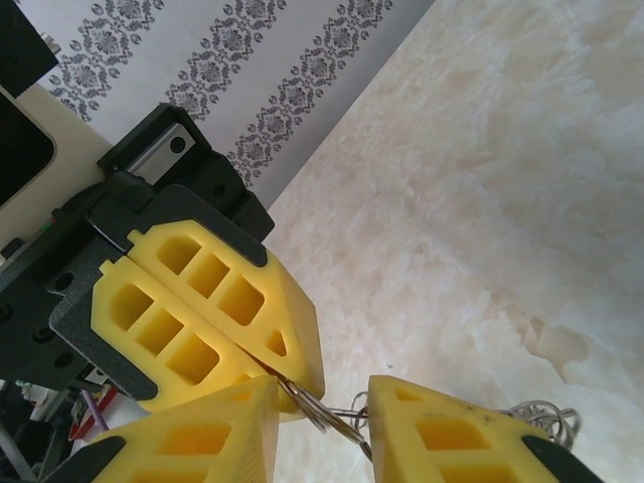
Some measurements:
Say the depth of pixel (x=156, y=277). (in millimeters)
Its depth is about 107mm.
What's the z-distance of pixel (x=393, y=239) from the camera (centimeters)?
40.4cm or so.
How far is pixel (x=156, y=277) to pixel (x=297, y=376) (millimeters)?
Around 47mm.
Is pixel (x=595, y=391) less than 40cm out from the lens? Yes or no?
yes
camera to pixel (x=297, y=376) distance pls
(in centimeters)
Pixel (x=297, y=376) sits about 9.8cm away.
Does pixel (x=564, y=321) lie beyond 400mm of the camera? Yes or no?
no
